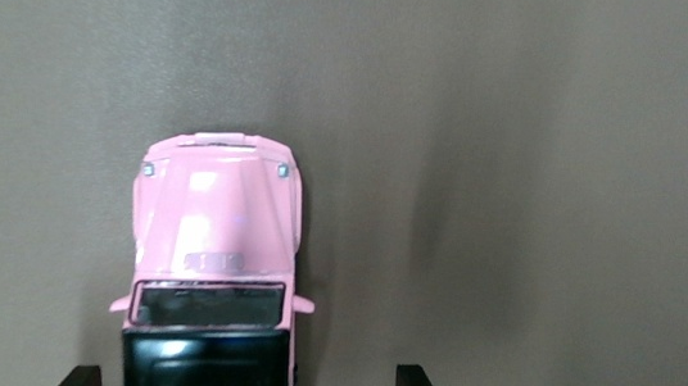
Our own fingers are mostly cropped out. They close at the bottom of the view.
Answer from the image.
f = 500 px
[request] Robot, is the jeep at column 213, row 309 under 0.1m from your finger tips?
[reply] yes
